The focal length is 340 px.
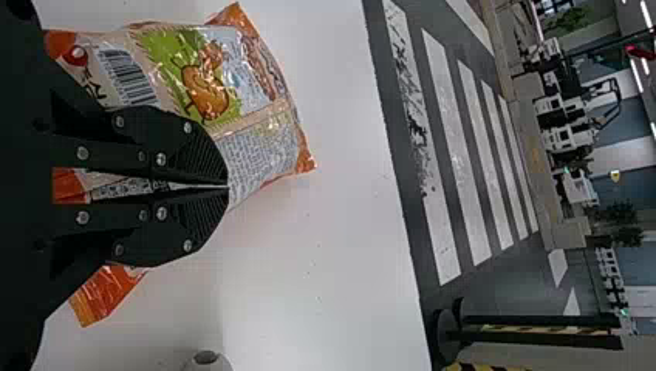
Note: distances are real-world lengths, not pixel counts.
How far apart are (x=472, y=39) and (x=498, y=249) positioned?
311.1 cm

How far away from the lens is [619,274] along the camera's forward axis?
11.364m

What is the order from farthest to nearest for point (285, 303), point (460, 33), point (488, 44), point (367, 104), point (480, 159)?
point (488, 44), point (460, 33), point (480, 159), point (367, 104), point (285, 303)

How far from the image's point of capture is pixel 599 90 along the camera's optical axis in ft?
31.250

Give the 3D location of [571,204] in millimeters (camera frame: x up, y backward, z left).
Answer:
(-500, -7987, -5712)

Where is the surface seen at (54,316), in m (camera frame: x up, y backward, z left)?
(-0.078, -0.197, 0.164)

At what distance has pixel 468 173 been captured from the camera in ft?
10.720

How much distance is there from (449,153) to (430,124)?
1.229 feet

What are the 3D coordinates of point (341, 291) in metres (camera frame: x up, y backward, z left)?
(-0.124, -0.387, -0.009)

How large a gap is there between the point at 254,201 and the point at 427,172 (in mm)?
2367

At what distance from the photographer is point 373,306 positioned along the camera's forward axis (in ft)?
1.396

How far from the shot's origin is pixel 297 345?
1.062 ft

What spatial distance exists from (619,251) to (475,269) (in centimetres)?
1237.0

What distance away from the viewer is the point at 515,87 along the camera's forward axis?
592.0cm

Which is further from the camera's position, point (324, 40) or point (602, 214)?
point (602, 214)

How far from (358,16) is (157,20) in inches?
14.92

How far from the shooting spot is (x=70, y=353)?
0.198 meters

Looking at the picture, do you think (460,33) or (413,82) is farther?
(460,33)

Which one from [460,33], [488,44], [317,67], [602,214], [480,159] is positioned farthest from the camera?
[602,214]

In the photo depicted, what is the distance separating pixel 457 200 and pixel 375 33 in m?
1.522

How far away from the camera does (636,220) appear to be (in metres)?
11.230

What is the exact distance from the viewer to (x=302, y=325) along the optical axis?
1.096 feet

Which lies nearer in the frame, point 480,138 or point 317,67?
point 317,67
